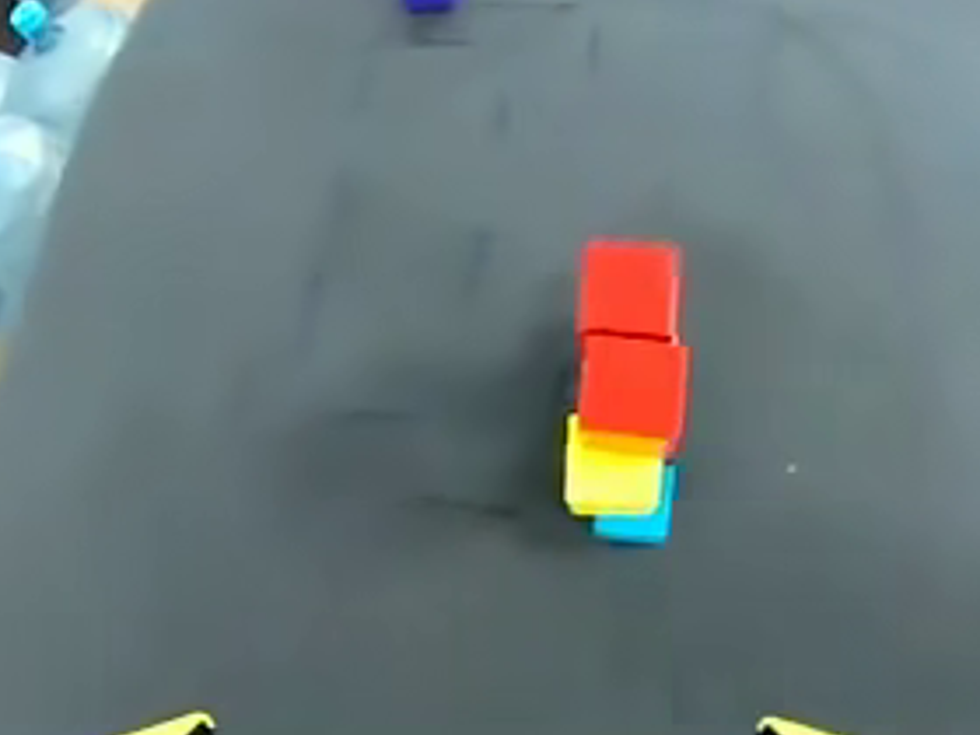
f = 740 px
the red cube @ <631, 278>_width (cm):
3.0
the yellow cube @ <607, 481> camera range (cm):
24.0
